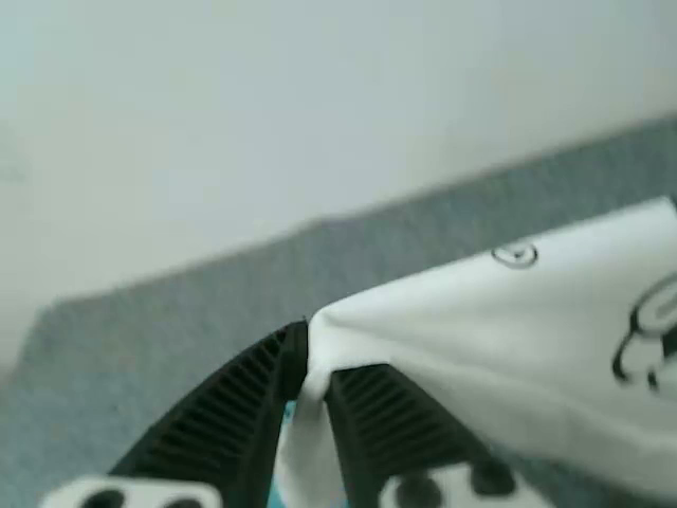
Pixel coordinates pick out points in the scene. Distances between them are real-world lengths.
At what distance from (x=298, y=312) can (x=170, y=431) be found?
15.34 inches

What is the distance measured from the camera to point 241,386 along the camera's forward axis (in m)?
0.10

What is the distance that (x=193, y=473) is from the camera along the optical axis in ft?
0.26

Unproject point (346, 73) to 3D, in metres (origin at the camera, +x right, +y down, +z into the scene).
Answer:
(0.009, -0.157, 0.414)

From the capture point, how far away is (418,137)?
0.46 meters

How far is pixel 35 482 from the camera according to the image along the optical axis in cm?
44.5

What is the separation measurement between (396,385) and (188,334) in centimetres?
44.2

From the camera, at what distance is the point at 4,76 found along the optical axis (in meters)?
0.39

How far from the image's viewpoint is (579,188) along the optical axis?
0.47 meters

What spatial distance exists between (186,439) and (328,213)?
0.44m

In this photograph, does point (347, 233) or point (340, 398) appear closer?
point (340, 398)

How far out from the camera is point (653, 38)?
0.41 metres

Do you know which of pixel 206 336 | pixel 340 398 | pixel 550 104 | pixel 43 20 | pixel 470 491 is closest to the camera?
pixel 470 491

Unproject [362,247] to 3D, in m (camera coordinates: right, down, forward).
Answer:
(0.028, -0.008, 0.514)

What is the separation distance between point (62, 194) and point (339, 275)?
28.9 centimetres

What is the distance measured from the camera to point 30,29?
37.0cm

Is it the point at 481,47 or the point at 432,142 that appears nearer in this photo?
the point at 481,47
